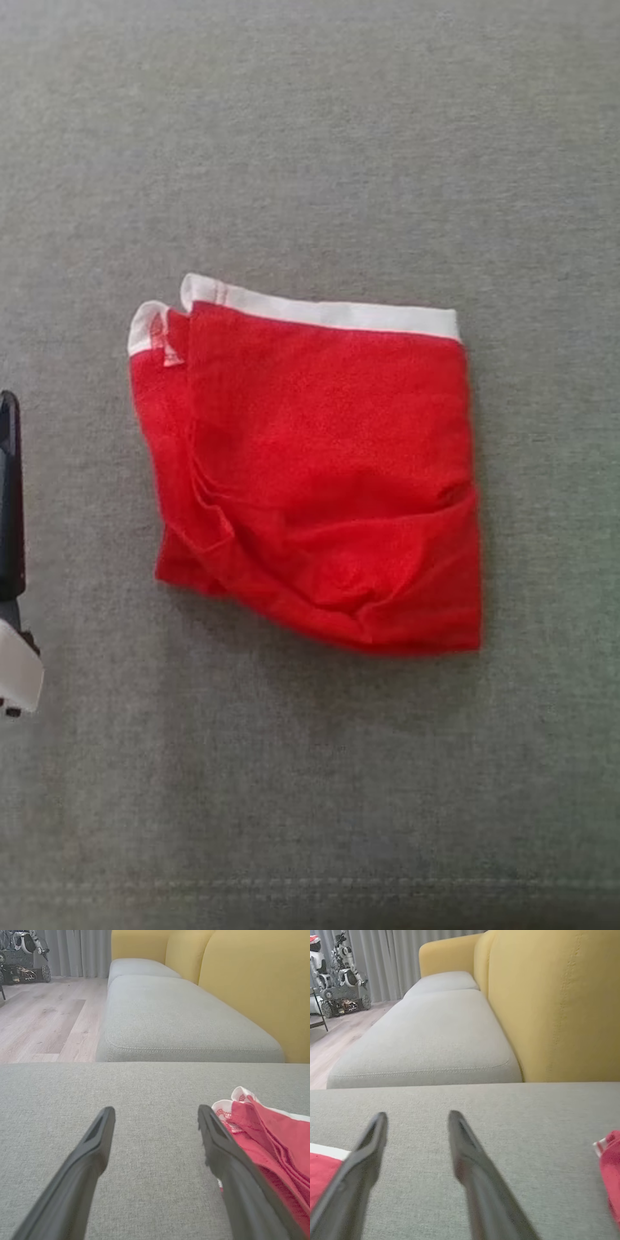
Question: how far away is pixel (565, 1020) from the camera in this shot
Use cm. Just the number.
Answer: 49.2

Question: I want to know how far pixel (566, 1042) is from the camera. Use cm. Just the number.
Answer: 51.1

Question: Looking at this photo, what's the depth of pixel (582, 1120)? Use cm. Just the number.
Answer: 33.6

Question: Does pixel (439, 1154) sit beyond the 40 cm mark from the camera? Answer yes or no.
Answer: No

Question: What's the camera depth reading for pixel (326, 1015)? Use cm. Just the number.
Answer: 284.1

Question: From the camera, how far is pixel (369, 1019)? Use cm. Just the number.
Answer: 256.6

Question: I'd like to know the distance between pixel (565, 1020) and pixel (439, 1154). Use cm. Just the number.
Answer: 37.7

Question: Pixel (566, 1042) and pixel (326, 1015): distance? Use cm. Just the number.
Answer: 325.6

